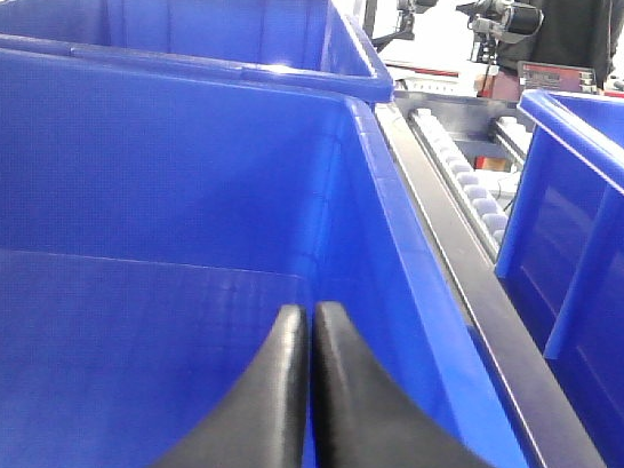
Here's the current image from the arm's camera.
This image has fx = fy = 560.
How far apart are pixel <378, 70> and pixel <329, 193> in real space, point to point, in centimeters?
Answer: 12.0 cm
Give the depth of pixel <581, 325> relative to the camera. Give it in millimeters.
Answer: 397 mm
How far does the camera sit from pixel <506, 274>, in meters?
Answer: 0.506 m
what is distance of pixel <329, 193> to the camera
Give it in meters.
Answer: 0.422 m
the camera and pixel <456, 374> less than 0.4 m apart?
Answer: yes
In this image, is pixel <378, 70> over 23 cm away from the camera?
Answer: yes
